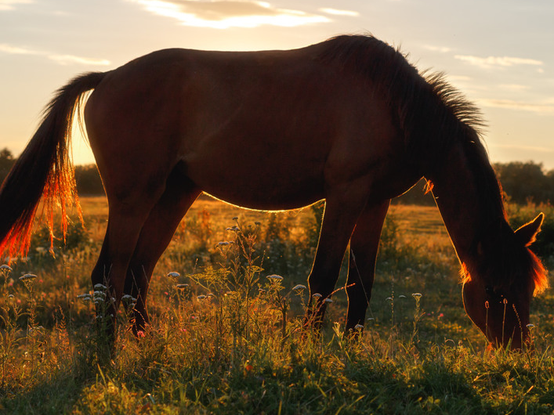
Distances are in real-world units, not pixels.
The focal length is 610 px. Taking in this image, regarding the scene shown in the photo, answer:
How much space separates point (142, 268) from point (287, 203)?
1472mm

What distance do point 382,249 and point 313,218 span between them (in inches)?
63.9

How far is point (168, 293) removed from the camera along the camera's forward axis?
16.2ft

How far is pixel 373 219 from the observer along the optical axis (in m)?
5.44

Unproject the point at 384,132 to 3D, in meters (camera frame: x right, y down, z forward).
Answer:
(0.87, -0.61, 4.92)

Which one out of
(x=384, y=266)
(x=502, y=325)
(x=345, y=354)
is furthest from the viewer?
(x=384, y=266)

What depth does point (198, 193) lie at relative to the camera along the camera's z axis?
589 centimetres

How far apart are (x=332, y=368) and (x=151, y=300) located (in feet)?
16.8

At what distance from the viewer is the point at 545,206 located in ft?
66.3

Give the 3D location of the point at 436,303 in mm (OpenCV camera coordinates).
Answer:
(2551, 1538, 9720)

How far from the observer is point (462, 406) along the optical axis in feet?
11.1

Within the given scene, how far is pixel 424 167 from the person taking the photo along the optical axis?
5.12 meters

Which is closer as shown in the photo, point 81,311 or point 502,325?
point 502,325

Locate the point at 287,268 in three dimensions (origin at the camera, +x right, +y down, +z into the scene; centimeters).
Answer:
(20, 114, 1156)

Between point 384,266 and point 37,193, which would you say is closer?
point 37,193

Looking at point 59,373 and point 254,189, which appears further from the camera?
point 254,189

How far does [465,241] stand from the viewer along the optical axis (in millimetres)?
5130

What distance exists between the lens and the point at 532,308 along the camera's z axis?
400 inches

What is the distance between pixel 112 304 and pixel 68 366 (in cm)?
78

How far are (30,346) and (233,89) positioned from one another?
2.54m

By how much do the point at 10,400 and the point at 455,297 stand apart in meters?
7.95

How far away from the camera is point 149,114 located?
207 inches

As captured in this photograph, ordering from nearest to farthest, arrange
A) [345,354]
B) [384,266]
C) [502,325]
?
[345,354], [502,325], [384,266]
